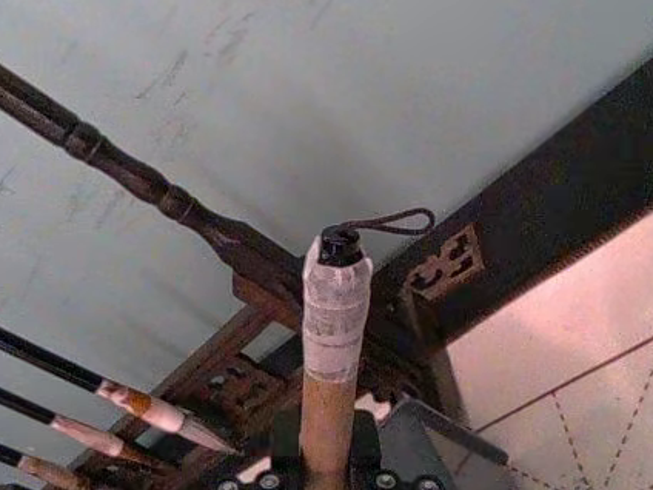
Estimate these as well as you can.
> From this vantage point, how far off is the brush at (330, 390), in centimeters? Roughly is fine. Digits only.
14
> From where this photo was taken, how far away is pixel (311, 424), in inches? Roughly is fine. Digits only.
6
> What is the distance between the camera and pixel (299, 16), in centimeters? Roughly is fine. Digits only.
30
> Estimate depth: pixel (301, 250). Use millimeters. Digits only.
401
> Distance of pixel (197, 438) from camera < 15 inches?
yes
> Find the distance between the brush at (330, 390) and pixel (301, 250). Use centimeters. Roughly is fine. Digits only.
26
